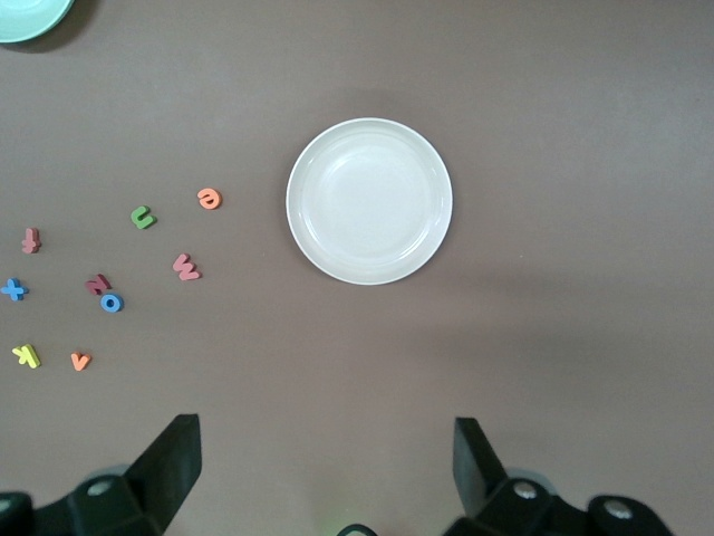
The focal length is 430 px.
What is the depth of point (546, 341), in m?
0.57
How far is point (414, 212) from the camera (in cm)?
53.6
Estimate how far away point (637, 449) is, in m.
0.60
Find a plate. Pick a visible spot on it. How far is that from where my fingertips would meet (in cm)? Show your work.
Where the fingertips would meet: at (331, 427), depth ≈ 16.4 cm
Plate: at (368, 201), depth ≈ 53.5 cm
Forward = object depth - fingertip depth = 53.5 - 16.4 = 37.1 cm
Right of the fingertips ≈ 2.2 cm
Down from the fingertips ≈ -14.4 cm
Total distance = √(forward² + right² + down²) = √(37.1² + 2.2² + (-14.4)²) = 39.9 cm
